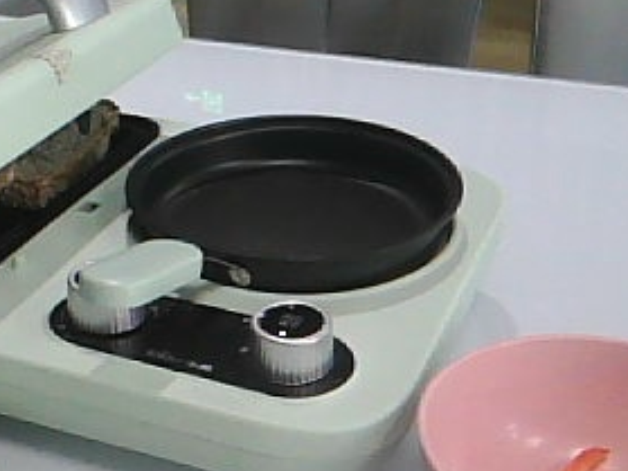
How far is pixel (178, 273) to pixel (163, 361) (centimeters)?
approx. 3.6 centimeters
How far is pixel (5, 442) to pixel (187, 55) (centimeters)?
approx. 52.9 centimeters
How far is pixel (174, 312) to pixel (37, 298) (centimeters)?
approx. 6.4 centimeters
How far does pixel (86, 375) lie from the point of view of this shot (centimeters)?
approx. 42.8 centimeters
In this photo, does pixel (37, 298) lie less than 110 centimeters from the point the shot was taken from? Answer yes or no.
yes
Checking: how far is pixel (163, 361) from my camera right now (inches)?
approx. 17.2 inches
